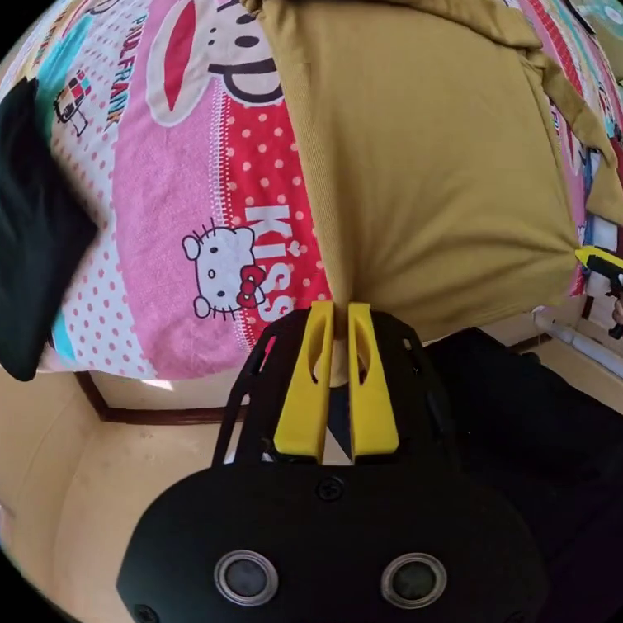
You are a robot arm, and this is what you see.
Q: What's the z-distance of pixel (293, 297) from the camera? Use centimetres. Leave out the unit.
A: 22.8
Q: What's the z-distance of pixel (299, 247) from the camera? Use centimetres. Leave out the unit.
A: 21.5
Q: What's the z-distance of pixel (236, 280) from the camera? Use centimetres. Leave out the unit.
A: 21.5
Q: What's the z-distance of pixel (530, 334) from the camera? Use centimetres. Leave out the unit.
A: 125.9
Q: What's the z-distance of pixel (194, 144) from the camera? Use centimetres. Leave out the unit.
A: 17.1
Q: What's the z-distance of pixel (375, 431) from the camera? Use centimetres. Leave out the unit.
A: 6.4
